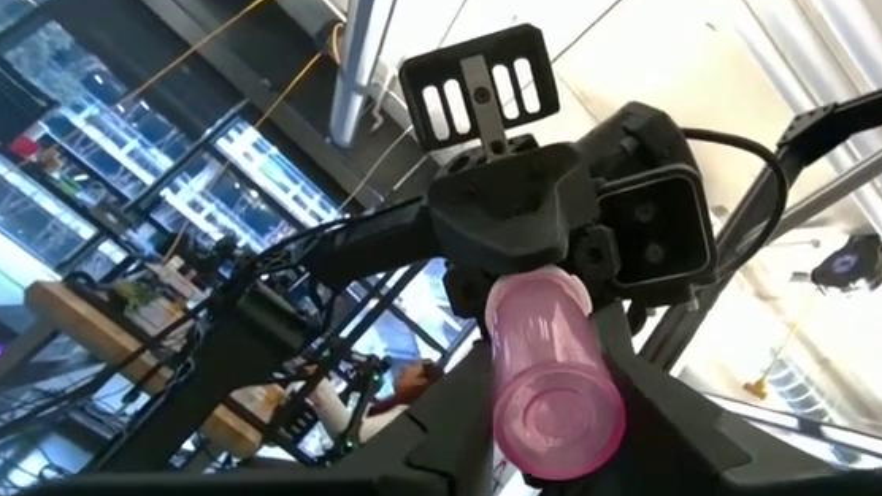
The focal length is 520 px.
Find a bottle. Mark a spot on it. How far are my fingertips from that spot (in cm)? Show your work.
Where the fingertips would meet: at (546, 372), depth ≈ 11.0 cm
Bottle: at (559, 406), depth ≈ 9.0 cm
Ahead = object depth - fingertip depth = 9.0 - 11.0 = -2.0 cm
Right of the fingertips ≈ 0.0 cm
Down from the fingertips ≈ 0.3 cm
Total distance = √(ahead² + right² + down²) = √((-2.0)² + 0.0² + 0.3²) = 2.0 cm
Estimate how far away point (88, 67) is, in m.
3.629
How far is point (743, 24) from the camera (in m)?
1.783
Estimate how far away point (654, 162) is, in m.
0.269
